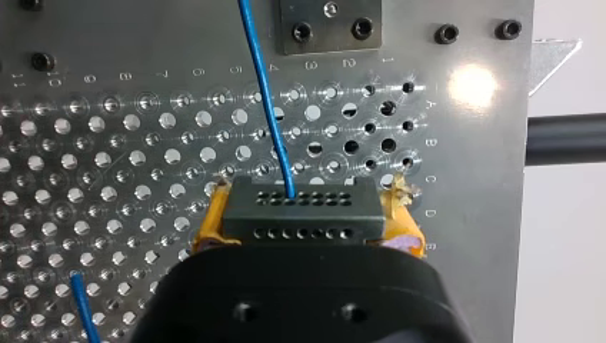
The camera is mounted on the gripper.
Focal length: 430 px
If you measured straight from the perforated table seen at [107, 165] to the black connector seen at [297, 207] with a ruler, what would you get (cm)? Number only.
Answer:
16.8
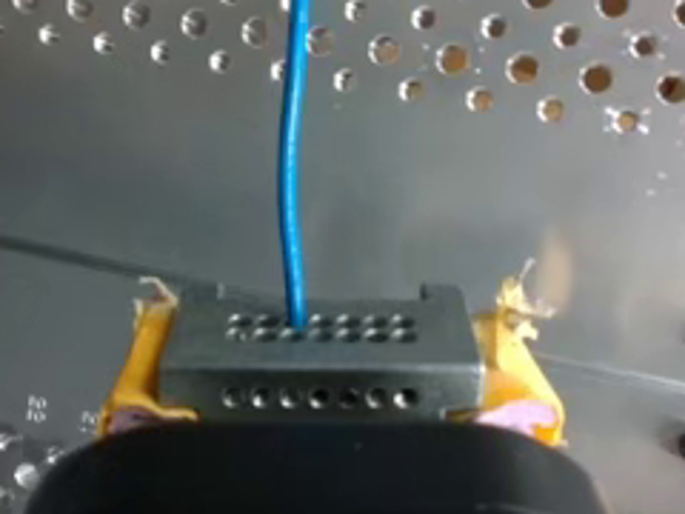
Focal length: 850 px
If you measured straight from the connector seen at [315, 332] to the surface at [306, 326] with a ruler, what would you get (cm)? Number only.
Answer:
0.2
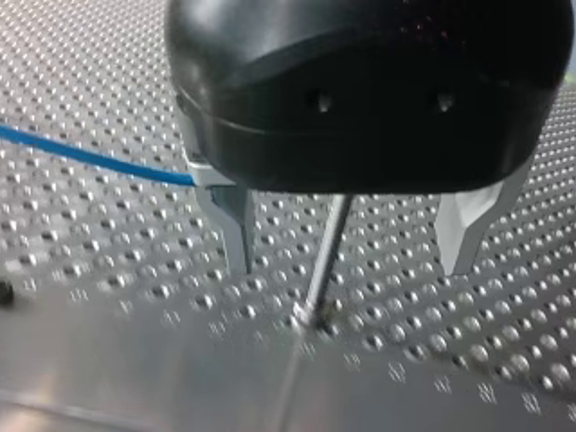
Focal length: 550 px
If you measured straight from the bench seen at [54, 270] to the thin metal post seen at [326, 252] with a ruler, what would you get (cm)? Number only.
Answer:
12.1
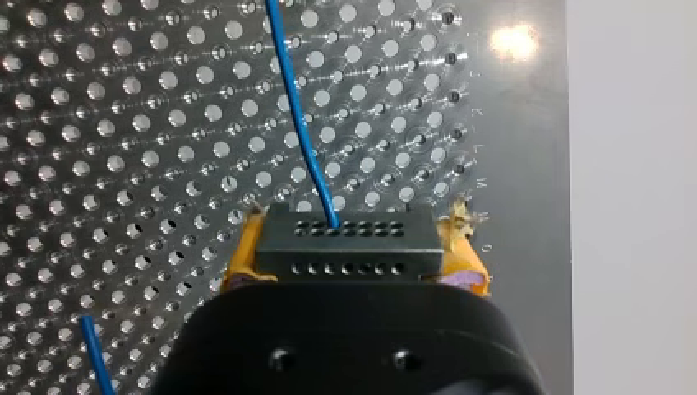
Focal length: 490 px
If you measured straight from the perforated table seen at [124, 124] to the black connector seen at [346, 247] with a ruler, what would you get (cm)? Number only.
Answer:
20.7
